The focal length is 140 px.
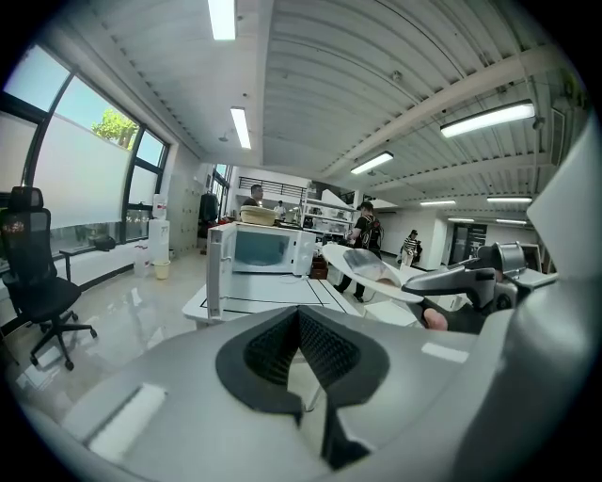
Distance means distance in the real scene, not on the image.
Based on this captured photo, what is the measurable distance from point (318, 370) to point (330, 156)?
3.81m

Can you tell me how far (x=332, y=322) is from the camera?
7.8 cm

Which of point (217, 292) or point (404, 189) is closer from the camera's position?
point (217, 292)

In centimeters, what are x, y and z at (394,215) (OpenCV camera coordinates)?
(405.9, -104.9, 541.7)

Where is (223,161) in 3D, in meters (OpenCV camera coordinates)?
(-2.109, -2.145, 3.336)

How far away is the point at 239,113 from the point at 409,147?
3.02 m

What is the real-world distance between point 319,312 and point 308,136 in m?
3.14

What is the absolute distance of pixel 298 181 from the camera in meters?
4.62

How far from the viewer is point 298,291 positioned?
0.60 meters

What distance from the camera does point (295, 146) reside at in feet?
9.33

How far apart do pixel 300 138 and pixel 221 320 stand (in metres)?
3.20

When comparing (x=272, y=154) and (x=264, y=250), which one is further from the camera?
(x=272, y=154)

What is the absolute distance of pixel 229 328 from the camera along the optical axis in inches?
2.74

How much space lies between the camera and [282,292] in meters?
0.57

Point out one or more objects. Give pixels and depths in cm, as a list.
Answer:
- plate (362, 274): 16.2 cm
- microwave (264, 249): 74.6 cm

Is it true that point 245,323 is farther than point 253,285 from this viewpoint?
No

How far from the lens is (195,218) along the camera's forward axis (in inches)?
122.66

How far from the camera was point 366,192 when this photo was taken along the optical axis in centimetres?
472.7
